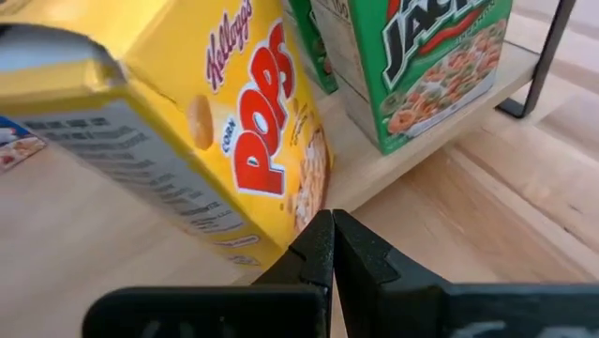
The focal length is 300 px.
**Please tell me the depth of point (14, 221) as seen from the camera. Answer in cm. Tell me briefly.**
Relative to the camera, point (14, 221) sits at a depth of 25.6 centimetres.

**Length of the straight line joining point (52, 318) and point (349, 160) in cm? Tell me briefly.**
As the crow flies, point (52, 318) to point (349, 160) is 20.3 centimetres.

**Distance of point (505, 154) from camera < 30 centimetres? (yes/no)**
yes

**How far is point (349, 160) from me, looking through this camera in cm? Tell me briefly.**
Point (349, 160) lies at roughly 17.7 centimetres from the camera.

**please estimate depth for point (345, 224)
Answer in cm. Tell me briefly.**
The estimated depth of point (345, 224) from the camera is 8.9 centimetres.

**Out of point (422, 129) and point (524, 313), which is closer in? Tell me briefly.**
Of point (422, 129) and point (524, 313), the shallower in depth is point (524, 313).

